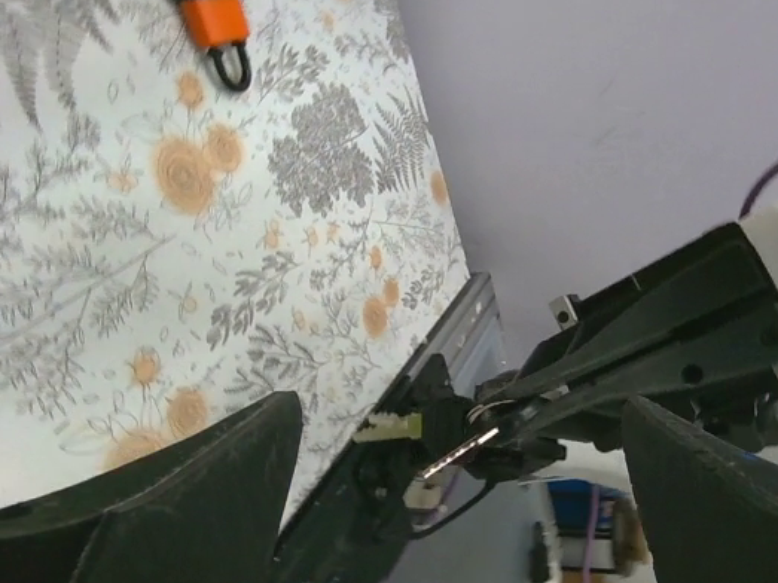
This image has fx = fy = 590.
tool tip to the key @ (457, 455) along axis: 24 mm.
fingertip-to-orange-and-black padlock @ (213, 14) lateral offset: Left by 153 mm.
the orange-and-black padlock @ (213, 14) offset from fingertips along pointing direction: 292 mm.
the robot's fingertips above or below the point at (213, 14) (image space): Below.
